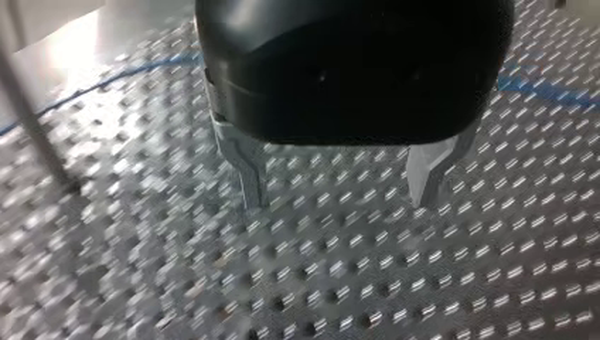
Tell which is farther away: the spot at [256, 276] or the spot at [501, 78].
the spot at [501, 78]
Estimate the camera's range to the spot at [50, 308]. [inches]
8.1 inches
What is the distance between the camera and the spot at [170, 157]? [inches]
10.2 inches
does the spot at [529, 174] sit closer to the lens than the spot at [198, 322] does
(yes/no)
no
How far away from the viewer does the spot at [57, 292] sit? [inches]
8.2 inches
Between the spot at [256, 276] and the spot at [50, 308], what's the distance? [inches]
3.9 inches
